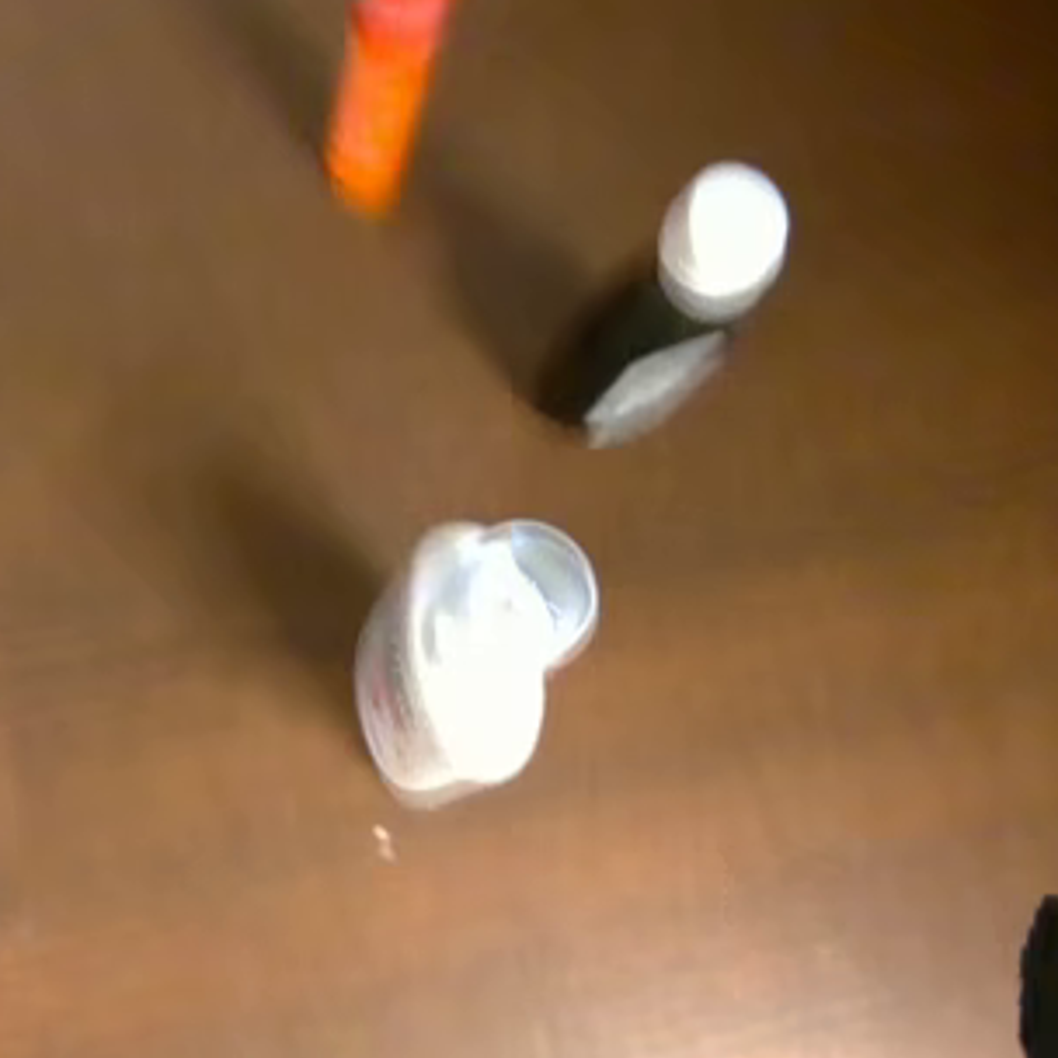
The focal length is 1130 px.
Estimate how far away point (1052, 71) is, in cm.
48.9
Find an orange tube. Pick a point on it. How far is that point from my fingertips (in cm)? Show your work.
Where the fingertips would meet: pixel (387, 986), depth ≈ 9.5 cm
Orange tube: pixel (405, 36), depth ≈ 33.4 cm
Forward = object depth − fingertip depth = 33.4 − 9.5 = 23.9 cm
Right of the fingertips ≈ 0.5 cm
Down from the fingertips ≈ -19.4 cm
Total distance = √(forward² + right² + down²) = √(23.9² + 0.5² + (-19.4)²) = 30.8 cm
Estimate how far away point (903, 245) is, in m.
0.451
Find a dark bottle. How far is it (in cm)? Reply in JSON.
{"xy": [645, 353], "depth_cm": 34.4}
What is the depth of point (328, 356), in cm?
39.5
